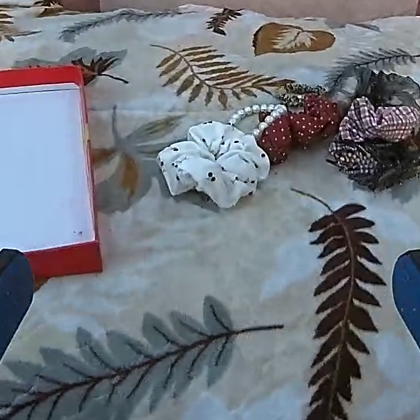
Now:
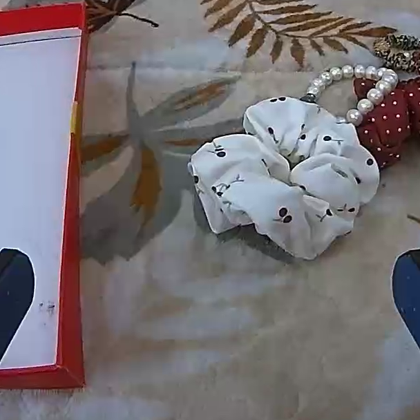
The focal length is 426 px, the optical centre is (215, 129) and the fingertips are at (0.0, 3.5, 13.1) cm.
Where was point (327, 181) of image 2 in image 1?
[236, 163]
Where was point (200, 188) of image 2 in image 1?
[164, 168]
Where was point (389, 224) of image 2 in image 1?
[278, 193]
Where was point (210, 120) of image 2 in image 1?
[166, 140]
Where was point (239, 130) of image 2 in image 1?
[185, 139]
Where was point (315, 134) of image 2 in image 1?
[229, 141]
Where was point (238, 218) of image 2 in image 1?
[187, 180]
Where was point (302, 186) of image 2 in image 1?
[222, 166]
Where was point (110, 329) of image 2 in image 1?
[116, 244]
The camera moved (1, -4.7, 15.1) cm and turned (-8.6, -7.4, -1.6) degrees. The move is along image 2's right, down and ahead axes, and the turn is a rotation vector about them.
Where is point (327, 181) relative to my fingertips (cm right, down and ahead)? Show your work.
In image 1: (236, 163)
Lens distortion: small
Corrected for the turn = (236, 163) rotated by (8.6, 7.4, 1.6) degrees = (292, 100)
Parallax in y = 100 - 181 = -81 px
Pixels from centre = 100 - 129 = -29 px
Depth = (focal length * move down - pixels from centre * move ahead) / parallax = (426 * (-4.7) - (-29) * 15.1) / (-81) = (-2002.2 - (-437.9)) / (-81) = -1564.3 / (-81) = 19.3 cm
Right of the camera = (x - centre x) * depth / focal length = (327 - 215) * 19.3 / 426 = 5.1 cm
Down from the camera = (y - centre y) * depth / focal length = (181 - 129) * 19.3 / 426 = 2.4 cm
Offset = (right, down, depth) - fingertips = (5.1, 2.4, 19.3) - (0.0, 3.5, 13.1) = (5.1, -1.1, 6.2) cm
Is that point where the fingertips would close? no
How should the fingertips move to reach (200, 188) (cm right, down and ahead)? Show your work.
In image 1: (164, 168)
Lens distortion: small
Corrected for the turn = (164, 168) rotated by (8.6, 7.4, 1.6) degrees = (219, 103)
Parallax in y = 103 - 188 = -85 px
Pixels from centre = 103 - 129 = -26 px
Depth = (focal length * move down - pixels from centre * move ahead) / parallax = (426 * (-4.7) - (-26) * 15.1) / (-85) = (-2002.2 - (-392.6)) / (-85) = -1609.6 / (-85) = 18.9 cm
Right of the camera = (x - centre x) * depth / focal length = (200 - 215) * 18.9 / 426 = -0.7 cm
Down from the camera = (y - centre y) * depth / focal length = (188 - 129) * 18.9 / 426 = 2.6 cm
Offset = (right, down, depth) - fingertips = (-0.7, 2.6, 18.9) - (0.0, 3.5, 13.1) = (-0.7, -0.9, 5.8) cm
Is that point where the fingertips would close? no
